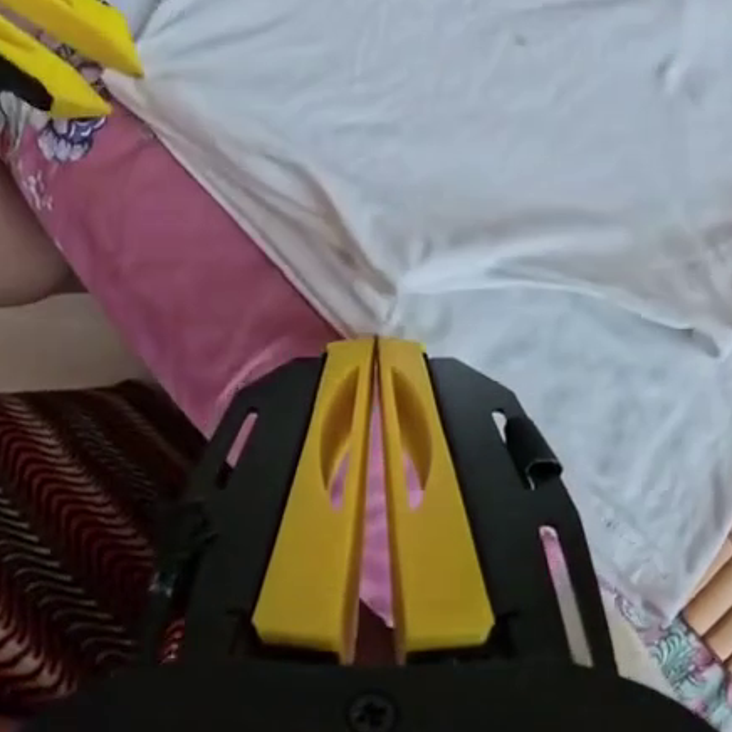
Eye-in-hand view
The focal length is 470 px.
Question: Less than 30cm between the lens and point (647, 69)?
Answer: Yes.

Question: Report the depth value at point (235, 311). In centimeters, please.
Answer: 19.5cm.

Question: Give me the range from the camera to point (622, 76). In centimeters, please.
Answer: 17.2cm.

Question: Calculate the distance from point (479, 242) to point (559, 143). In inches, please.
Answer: 2.3in.

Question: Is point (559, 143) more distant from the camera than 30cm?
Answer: No.

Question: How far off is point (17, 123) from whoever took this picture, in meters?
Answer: 0.213m.

